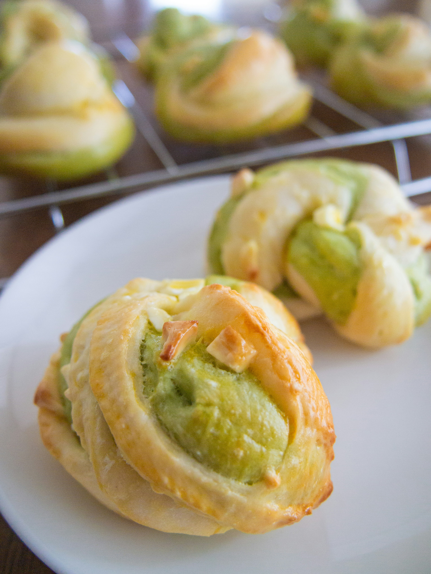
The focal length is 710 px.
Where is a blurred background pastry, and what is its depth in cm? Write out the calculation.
Location: (220, 80)
Opposite edges: (142, 52), (308, 111)
Size in the image = √((308 − 142)² + (111 − 52)²) = 176 px
True size ≈ 8.0 cm
Distance from the camera = focal length × true size / size in the image = 710 × 8.0 / 176 = 32.3 cm
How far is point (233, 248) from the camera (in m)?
0.241
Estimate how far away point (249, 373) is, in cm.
18.6
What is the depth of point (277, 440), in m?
0.182
